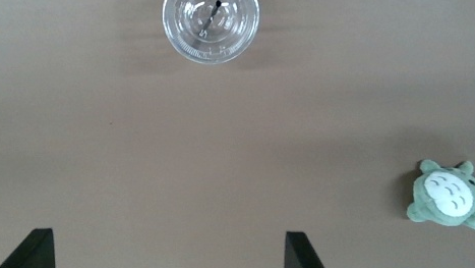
Question: Depth estimate for the cup near [212, 16], please.
Answer: 40.1 cm.

Question: Lateral offset direction of the cup near [212, 16] relative to the TCP: left or right?
Answer: Right.

Question: Tell me whether the hand should shift up or down, as the wrist camera sees it, to point at the cup near [212, 16].
Answer: Up.

